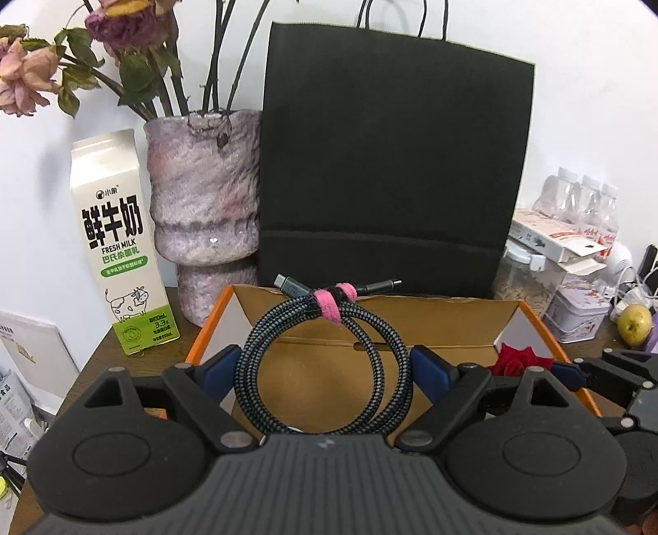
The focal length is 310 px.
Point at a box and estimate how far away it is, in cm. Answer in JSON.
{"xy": [313, 374], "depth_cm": 29.8}
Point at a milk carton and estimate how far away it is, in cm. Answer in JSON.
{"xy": [106, 186], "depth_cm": 21.3}
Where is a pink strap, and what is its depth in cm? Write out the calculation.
Location: (330, 311)
Edge pixels: (320, 289), (335, 322)
Size in pixels = √((335 − 320)² + (322 − 289)²) = 36 px
True size ≈ 1.9 cm
Depth = focal length × true size / size in pixels = 310 × 1.9 / 36 = 16.4 cm
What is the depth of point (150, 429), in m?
0.06
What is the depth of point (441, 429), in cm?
6.3
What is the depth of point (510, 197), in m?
0.26
